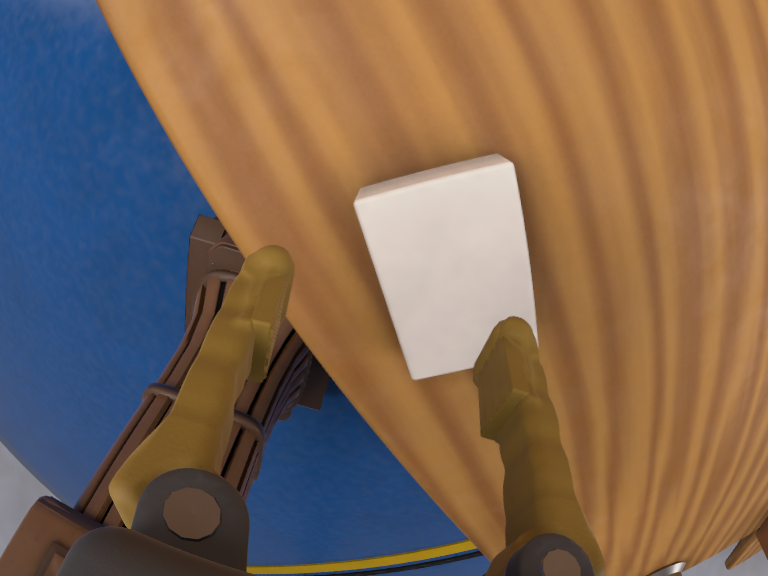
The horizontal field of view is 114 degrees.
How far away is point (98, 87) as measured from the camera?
831 mm

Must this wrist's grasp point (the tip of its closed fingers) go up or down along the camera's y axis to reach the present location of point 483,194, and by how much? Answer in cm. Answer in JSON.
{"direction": "up", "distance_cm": 6.1}

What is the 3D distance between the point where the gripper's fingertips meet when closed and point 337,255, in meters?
0.130

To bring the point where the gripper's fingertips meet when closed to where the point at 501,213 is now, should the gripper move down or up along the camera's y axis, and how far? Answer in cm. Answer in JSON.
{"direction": "up", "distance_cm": 5.2}

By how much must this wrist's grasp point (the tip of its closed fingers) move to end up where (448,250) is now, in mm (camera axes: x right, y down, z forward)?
(34, -32, 79)

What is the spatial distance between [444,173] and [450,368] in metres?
0.127

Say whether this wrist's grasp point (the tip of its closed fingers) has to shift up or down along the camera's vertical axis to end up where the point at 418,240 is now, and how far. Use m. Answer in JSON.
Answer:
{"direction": "up", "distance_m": 0.037}

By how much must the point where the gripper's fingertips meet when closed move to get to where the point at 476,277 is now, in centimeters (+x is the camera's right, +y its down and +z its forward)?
(5.2, -1.7, 8.6)

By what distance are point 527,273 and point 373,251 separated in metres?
0.092

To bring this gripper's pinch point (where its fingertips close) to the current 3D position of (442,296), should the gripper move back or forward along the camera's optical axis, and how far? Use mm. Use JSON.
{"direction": "forward", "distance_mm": 93}

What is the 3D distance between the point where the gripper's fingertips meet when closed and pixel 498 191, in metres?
0.106

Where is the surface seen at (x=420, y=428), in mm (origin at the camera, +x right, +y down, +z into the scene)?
(33, 126, 331)

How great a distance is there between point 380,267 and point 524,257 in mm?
84

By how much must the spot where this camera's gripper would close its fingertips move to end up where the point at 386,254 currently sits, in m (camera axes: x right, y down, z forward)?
(-0.001, -0.030, 0.082)

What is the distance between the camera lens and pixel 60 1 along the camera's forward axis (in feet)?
2.218

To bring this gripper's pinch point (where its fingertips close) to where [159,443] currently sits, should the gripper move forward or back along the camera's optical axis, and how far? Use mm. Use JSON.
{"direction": "back", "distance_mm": 79}

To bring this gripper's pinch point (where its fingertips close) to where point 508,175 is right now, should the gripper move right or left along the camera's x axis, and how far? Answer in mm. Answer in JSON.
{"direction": "right", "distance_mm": 64}

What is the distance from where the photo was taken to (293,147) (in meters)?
0.224

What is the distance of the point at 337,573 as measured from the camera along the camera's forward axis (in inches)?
84.65

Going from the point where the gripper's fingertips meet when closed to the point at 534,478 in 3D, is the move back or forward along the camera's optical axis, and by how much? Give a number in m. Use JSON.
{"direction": "back", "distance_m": 0.057}
